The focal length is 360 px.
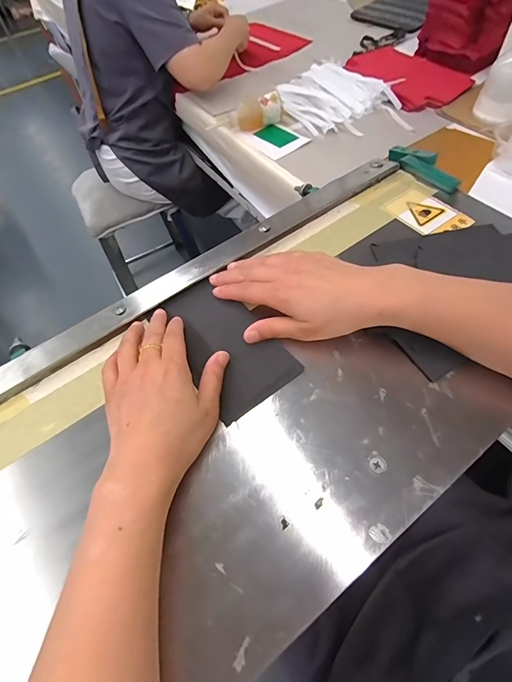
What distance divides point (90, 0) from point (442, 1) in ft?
2.467

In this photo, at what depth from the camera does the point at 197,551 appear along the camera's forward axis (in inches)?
9.83

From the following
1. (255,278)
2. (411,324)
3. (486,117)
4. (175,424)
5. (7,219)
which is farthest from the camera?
(7,219)

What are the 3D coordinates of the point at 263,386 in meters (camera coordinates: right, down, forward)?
(0.007, 0.040, 0.313)

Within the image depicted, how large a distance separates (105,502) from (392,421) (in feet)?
0.717

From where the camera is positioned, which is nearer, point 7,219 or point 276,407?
point 276,407

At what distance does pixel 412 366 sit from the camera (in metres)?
0.315

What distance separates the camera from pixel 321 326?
0.306m

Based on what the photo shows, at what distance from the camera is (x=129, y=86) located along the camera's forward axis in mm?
849

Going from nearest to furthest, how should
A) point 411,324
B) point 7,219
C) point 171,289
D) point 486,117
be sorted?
1. point 411,324
2. point 171,289
3. point 486,117
4. point 7,219

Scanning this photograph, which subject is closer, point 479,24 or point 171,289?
point 171,289

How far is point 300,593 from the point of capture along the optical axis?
236mm

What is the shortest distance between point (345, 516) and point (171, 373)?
16.5 centimetres

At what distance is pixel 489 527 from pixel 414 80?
886 mm

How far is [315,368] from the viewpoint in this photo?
0.318 metres

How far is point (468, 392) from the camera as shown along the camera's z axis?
29.9 centimetres

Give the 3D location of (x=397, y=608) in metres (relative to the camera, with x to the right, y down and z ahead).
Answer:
(0.159, 0.300, 0.401)

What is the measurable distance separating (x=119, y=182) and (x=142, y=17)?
0.414 metres

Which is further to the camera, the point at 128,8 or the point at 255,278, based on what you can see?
the point at 128,8

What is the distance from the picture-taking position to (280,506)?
10.35 inches

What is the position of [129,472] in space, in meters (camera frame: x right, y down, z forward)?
(-0.081, 0.084, 0.229)

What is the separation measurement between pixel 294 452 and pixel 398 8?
137.4cm

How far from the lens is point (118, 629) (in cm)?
19.8
